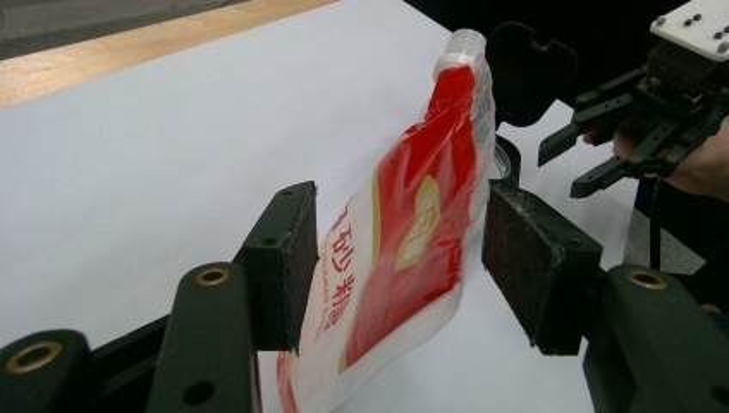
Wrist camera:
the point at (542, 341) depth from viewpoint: 77 mm
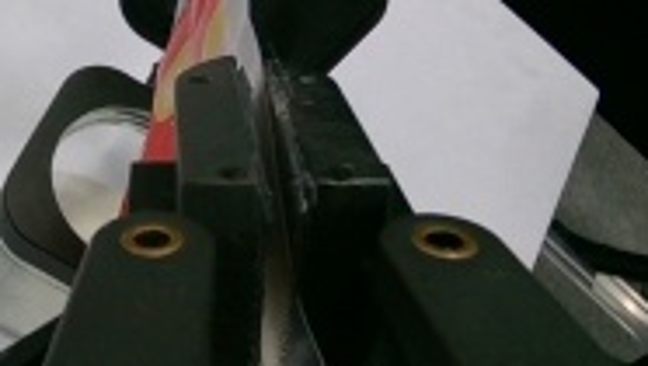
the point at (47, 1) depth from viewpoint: 345 mm
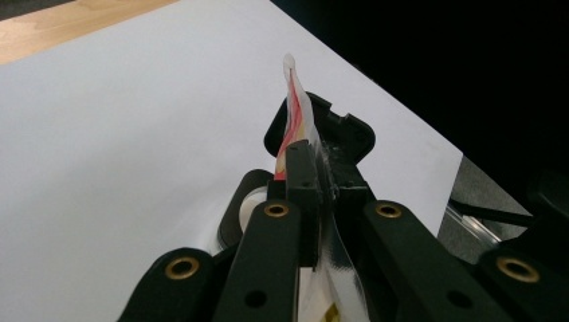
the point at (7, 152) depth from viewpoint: 262 mm
